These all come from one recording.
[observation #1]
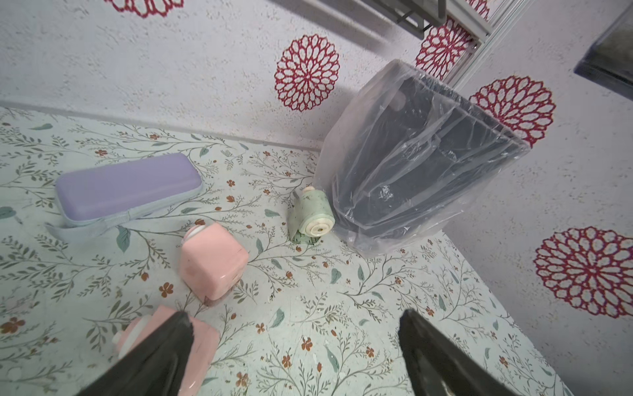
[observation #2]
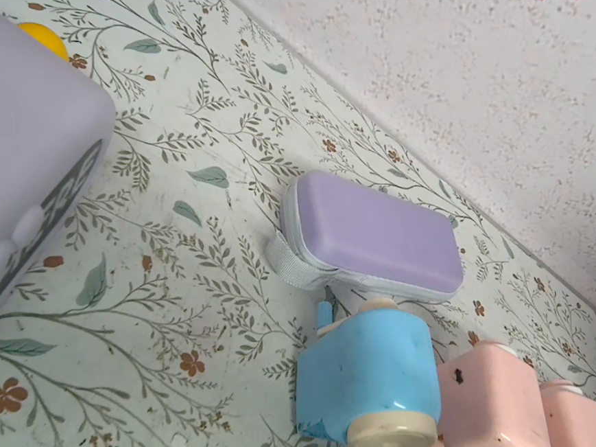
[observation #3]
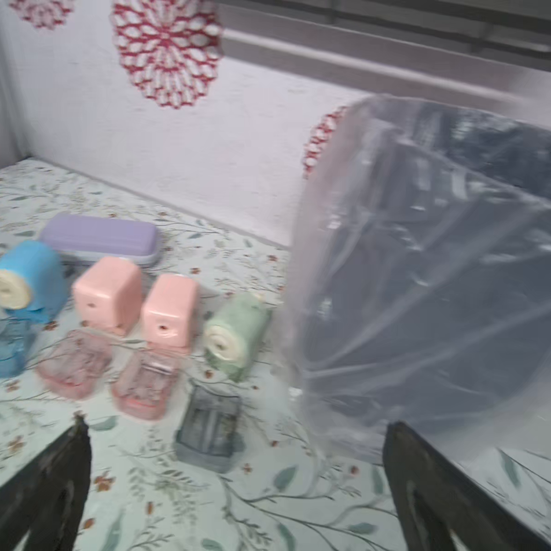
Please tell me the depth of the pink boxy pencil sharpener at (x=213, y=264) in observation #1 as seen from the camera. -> Estimated at 0.240 m.
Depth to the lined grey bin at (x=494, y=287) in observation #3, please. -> About 0.169 m from the camera.
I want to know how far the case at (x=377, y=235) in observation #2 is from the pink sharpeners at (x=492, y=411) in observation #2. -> Somewhere around 0.133 m.
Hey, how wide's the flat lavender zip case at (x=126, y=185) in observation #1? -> The flat lavender zip case at (x=126, y=185) in observation #1: about 0.074 m.
